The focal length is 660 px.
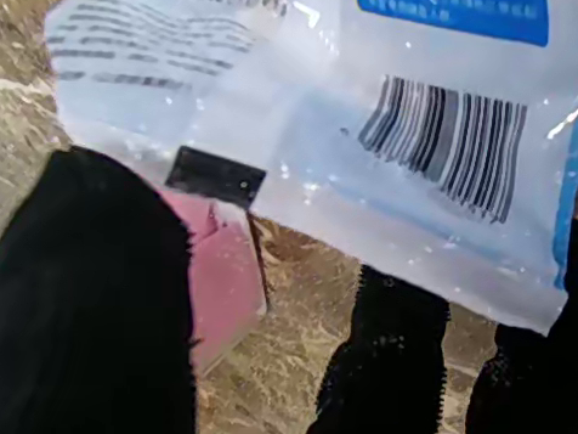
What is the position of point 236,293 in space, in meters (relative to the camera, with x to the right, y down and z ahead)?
(-0.017, 0.028, 0.248)

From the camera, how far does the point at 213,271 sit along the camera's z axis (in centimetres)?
24.1

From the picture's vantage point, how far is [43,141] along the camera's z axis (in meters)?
0.284

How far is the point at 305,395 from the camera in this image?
29.1 centimetres

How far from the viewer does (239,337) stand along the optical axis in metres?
0.263

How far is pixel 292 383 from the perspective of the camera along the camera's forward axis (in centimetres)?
29.2

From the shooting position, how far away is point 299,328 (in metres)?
0.261

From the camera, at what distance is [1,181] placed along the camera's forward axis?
32.7 centimetres

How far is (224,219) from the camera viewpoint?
0.241 m

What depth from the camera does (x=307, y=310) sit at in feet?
0.819
